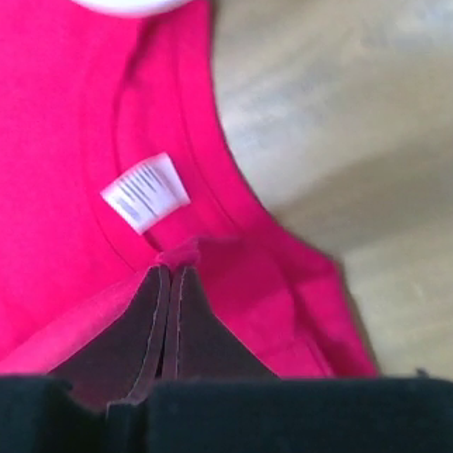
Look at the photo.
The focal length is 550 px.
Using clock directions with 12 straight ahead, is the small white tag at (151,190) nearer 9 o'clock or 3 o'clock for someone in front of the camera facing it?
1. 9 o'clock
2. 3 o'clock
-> 2
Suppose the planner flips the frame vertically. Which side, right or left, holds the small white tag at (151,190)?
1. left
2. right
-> 1
